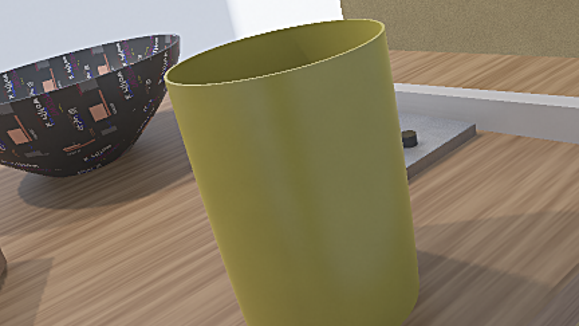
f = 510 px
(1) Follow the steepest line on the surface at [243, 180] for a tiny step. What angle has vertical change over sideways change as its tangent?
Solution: 89°
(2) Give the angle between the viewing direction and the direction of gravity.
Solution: 67°
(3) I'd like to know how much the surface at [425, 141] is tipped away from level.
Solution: 1°
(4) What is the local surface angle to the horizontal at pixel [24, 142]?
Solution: 52°
